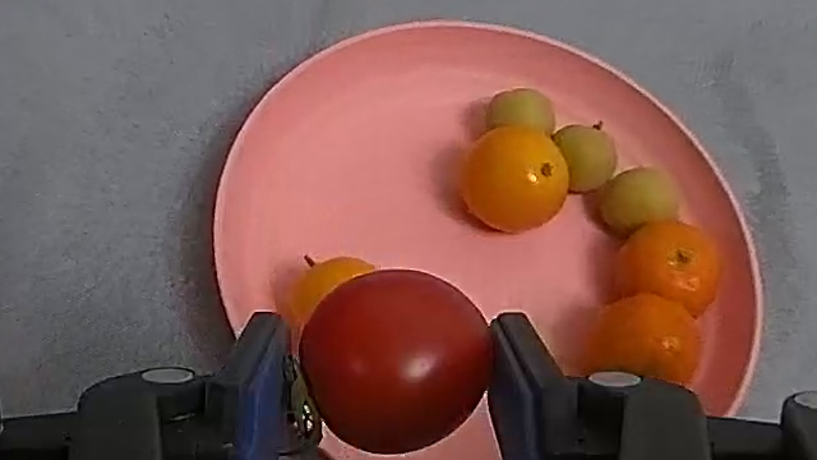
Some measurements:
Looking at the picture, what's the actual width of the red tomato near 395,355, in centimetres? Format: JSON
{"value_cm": 2.8}

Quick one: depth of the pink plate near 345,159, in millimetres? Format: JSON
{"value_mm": 352}

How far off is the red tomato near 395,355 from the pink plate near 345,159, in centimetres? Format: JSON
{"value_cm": 21.8}

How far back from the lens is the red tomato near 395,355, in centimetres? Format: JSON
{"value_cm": 13.6}

